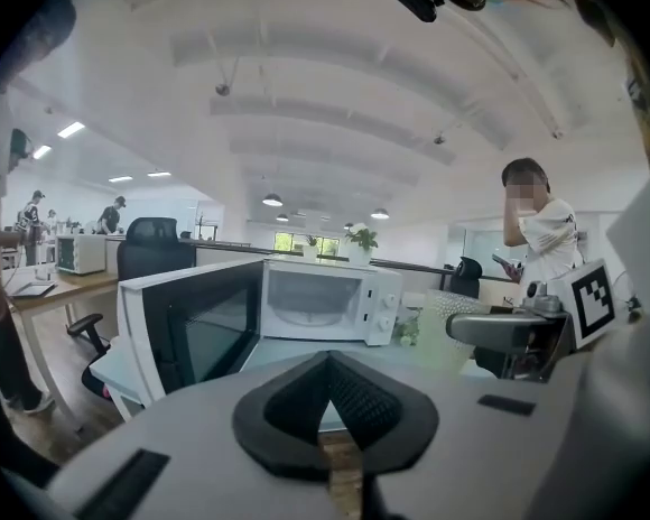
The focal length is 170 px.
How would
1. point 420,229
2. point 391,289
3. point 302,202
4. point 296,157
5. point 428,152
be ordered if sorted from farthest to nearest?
point 302,202 > point 420,229 > point 296,157 > point 428,152 > point 391,289

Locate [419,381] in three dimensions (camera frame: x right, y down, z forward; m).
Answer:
(0.042, 0.054, 0.059)

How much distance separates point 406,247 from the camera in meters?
4.50

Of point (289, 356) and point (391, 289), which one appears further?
point (391, 289)

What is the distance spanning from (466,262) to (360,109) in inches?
120.87

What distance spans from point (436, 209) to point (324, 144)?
3.26 m

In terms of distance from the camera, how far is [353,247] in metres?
0.58

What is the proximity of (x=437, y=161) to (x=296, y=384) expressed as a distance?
470.9cm

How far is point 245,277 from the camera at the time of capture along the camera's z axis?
13.65 inches

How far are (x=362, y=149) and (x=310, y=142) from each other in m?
1.16

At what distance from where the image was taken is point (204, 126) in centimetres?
236.1

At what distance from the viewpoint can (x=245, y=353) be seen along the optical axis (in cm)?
34.9

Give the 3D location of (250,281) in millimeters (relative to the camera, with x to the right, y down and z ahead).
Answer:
(-175, 51, 375)

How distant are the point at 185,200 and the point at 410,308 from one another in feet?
17.21

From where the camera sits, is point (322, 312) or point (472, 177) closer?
point (322, 312)

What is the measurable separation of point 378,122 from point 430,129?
1028 millimetres

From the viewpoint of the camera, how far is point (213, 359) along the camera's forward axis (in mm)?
238

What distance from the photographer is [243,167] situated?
4118 millimetres

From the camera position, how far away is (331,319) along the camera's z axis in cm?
57.2

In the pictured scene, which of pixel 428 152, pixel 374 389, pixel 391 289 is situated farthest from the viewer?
pixel 428 152

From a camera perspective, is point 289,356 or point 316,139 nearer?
point 289,356

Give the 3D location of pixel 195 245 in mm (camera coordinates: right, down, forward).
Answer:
(-786, -88, 881)

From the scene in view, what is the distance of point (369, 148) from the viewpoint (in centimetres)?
330.4
